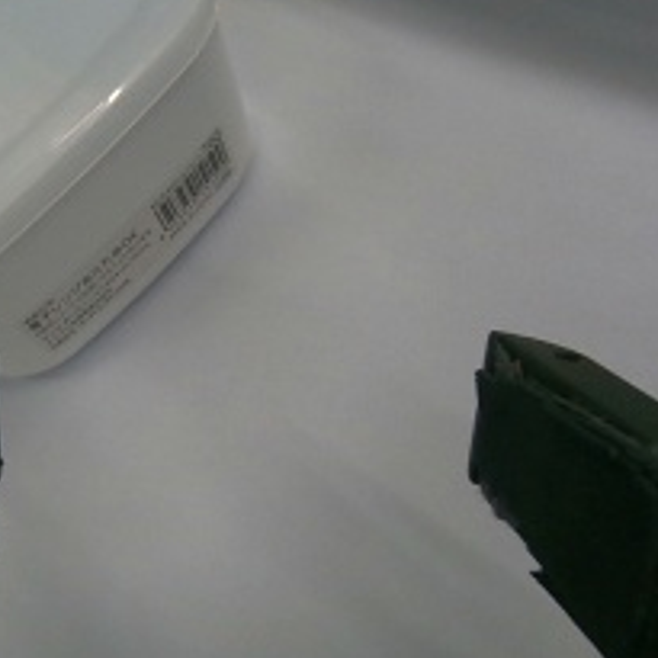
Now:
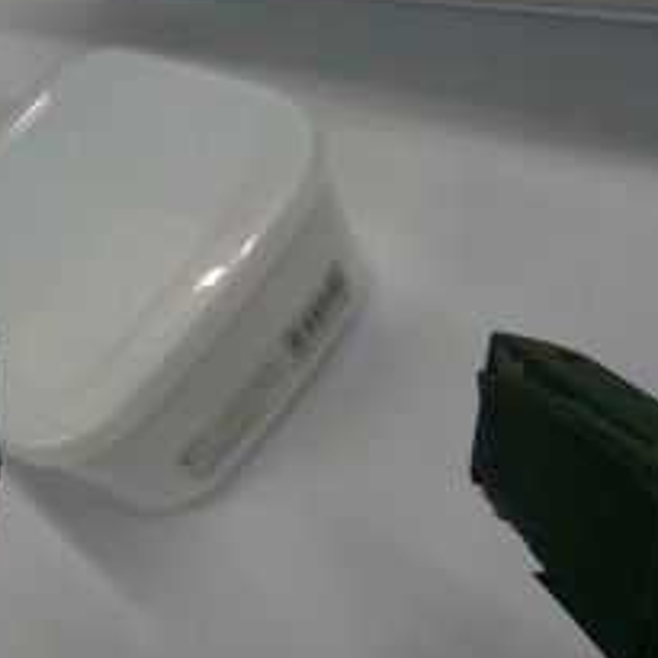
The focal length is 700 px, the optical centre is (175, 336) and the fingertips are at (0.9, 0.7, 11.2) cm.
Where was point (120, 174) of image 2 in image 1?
out of view
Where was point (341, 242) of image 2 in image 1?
[228, 110]
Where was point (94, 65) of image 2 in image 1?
out of view
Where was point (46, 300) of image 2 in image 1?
out of view
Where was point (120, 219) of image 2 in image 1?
out of view
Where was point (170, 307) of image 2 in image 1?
[24, 152]
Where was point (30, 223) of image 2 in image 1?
out of view
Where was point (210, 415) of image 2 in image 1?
[65, 279]
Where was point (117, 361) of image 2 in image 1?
out of view
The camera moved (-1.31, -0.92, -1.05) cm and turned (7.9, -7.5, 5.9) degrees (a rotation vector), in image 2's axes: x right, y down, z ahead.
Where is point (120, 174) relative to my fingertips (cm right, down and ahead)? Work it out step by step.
Same point in image 1: out of view, so can't triangulate
Depth ~ 19.1 cm
Right of the camera = (x - centre x) * depth / focal length = (120 - 175) * 19.1 / 700 = -1.5 cm
Down from the camera = (y - centre y) * depth / focal length = (174 - 336) * 19.1 / 700 = -4.4 cm
From the fingertips = (right, down, depth) - fingertips = (-1.5, -4.4, 19.1) - (0.9, 0.7, 11.2) = (-2.4, -5.1, 7.9) cm
Between the fingers? no
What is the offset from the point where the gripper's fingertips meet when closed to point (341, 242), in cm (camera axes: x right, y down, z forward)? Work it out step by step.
Same point in image 1: (228, 110)
Lens distortion: small
Without the rotation = (228, 110) rotated by (-7.9, 7.5, -5.9) degrees = (300, 201)
Parallax in x = 300 - 341 = -41 px
Pixels from centre = 300 - 175 = 125 px
Depth = (focal length * move right - pixels from centre * move ahead) / parallax = (700 * (-1.31) - 125 * (-1.05)) / (-41) = (-917 - (-131.25)) / (-41) = -785.75 / (-41) = 19.2 cm
Right of the camera = (x - centre x) * depth / focal length = (341 - 175) * 19.2 / 700 = 4.6 cm
Down from the camera = (y - centre y) * depth / focal length = (242 - 336) * 19.2 / 700 = -2.6 cm
From the fingertips = (right, down, depth) - fingertips = (4.6, -2.6, 19.2) - (0.9, 0.7, 11.2) = (3.7, -3.3, 8.0) cm
Between the fingers? no
